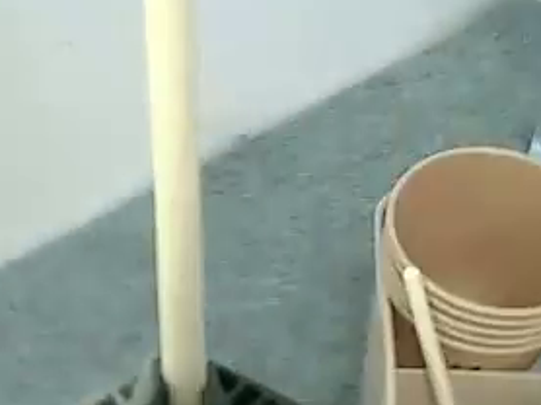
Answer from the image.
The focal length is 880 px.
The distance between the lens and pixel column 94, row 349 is 19.1 inches.
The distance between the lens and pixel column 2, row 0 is 18.2 inches.
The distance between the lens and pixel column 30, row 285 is 19.9 inches.
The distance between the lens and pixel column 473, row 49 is 26.7 inches.
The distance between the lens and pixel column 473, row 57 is 26.4 inches.
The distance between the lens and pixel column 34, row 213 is 22.0 inches.
